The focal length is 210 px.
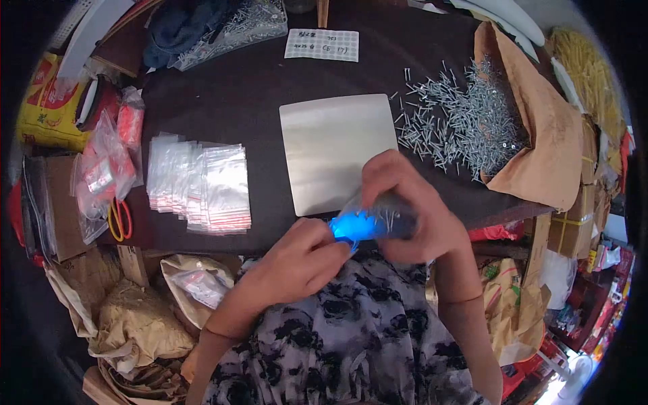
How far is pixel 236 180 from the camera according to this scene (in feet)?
1.019

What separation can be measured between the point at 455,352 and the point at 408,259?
14.9 cm

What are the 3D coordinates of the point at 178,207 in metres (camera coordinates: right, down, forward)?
(-0.252, 0.011, 0.295)

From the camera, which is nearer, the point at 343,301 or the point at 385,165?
the point at 385,165

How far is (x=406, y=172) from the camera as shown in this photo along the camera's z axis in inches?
6.58

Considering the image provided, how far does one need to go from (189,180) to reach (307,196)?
0.282m

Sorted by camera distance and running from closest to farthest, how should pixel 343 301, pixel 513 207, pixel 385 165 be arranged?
pixel 385 165 < pixel 343 301 < pixel 513 207

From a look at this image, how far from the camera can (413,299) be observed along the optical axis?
259mm

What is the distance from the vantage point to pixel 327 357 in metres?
0.188

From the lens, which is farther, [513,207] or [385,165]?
[513,207]

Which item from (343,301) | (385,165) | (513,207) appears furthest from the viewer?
(513,207)

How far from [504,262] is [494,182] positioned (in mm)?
420

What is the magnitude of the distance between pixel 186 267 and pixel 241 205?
0.278 metres

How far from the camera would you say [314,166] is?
0.506 metres

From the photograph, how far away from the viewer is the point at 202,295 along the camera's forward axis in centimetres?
43.3

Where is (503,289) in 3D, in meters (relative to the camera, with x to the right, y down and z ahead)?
(0.615, 0.301, 0.459)

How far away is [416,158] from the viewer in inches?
12.34

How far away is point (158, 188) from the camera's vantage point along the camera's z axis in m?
0.290

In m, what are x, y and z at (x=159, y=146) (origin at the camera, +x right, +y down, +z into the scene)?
(-0.308, -0.104, 0.288)

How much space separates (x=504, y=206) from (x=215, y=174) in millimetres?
578

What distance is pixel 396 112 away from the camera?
304 mm

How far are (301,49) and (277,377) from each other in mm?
465
